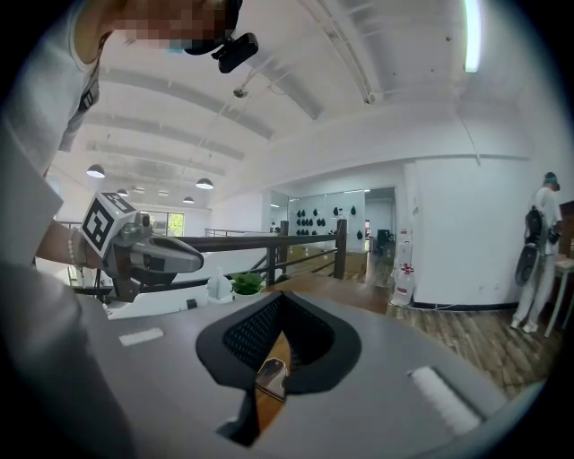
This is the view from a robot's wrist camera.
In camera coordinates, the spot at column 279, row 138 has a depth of 3259 millimeters.
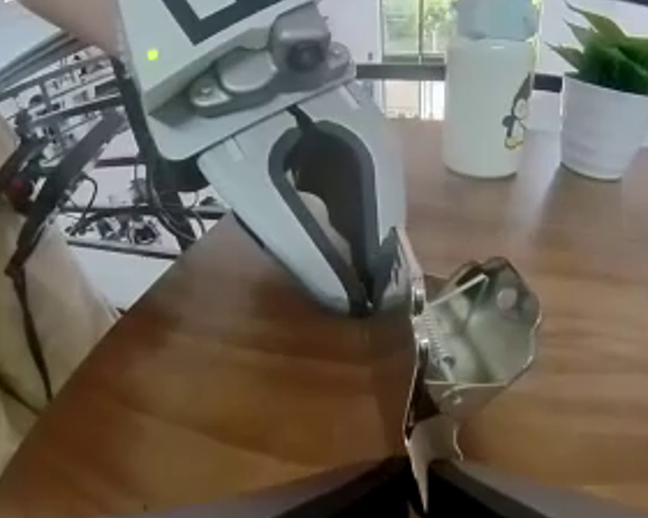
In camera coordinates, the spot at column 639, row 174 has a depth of 289 millimeters.
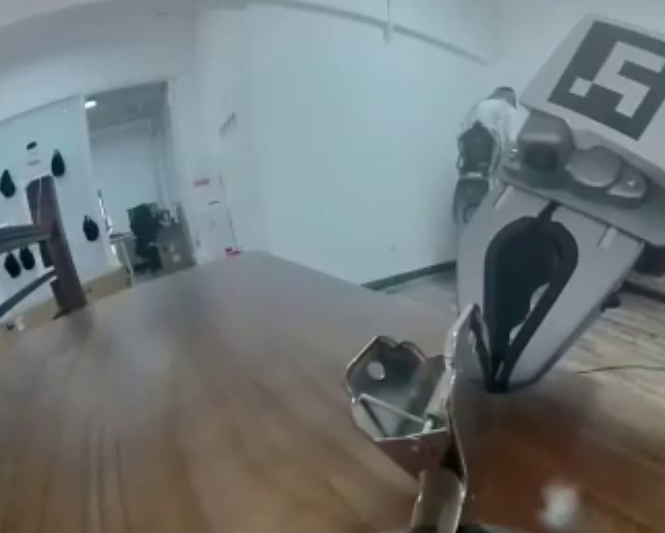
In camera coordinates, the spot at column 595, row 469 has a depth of 93 millimeters.
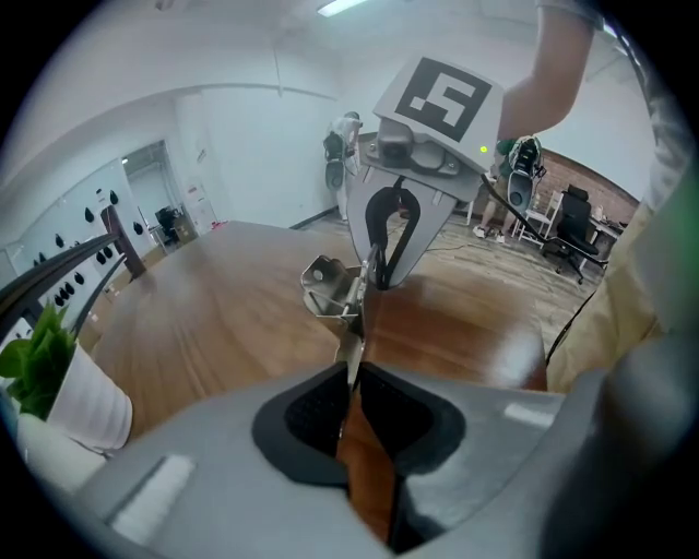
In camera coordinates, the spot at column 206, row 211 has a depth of 1971 millimeters.
